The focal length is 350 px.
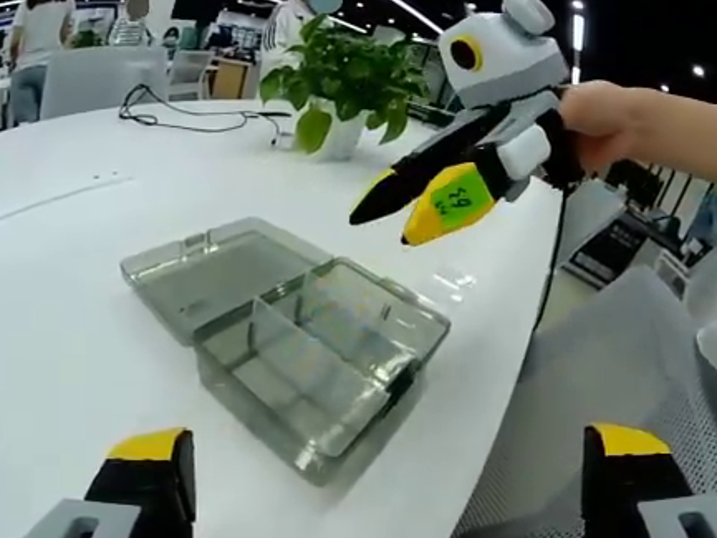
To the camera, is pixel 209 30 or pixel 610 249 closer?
pixel 610 249

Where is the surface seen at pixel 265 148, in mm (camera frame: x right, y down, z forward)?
(-201, -259, 701)

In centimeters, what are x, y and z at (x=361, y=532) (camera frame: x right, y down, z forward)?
(-0.1, 15.0, 15.8)

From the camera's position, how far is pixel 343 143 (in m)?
0.713

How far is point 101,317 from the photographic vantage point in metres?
0.229

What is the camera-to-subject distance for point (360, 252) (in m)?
0.428

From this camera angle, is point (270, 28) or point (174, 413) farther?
point (270, 28)

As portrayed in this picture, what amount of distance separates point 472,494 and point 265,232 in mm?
309

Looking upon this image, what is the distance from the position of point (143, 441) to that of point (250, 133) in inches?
32.39

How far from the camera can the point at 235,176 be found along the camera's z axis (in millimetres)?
529

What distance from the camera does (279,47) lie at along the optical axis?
1.230 m

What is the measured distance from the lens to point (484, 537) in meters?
0.174

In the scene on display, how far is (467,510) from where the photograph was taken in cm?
20.2

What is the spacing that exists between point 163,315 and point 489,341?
306mm

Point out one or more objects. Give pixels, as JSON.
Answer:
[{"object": "box", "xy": [297, 331]}]

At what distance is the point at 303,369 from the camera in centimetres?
24.6

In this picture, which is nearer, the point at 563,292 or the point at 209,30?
the point at 563,292

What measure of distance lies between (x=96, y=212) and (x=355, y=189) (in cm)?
42.8
